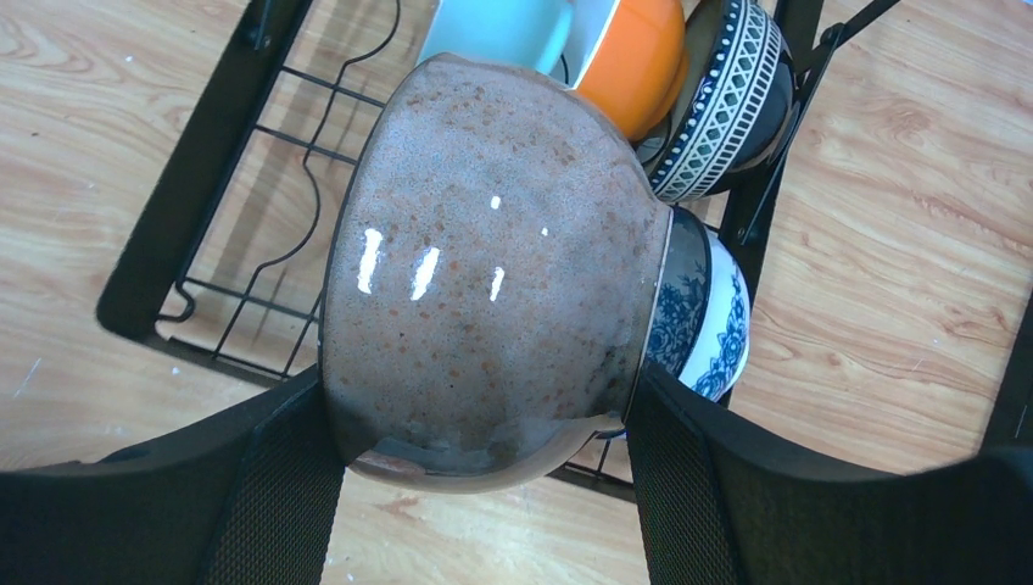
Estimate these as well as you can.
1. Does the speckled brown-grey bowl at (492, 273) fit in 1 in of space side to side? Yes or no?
no
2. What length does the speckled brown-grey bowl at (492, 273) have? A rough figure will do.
4 in
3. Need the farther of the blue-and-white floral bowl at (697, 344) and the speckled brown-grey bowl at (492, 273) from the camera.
the blue-and-white floral bowl
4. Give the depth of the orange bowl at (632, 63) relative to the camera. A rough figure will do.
9 in
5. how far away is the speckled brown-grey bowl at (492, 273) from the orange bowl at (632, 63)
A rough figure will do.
7 in
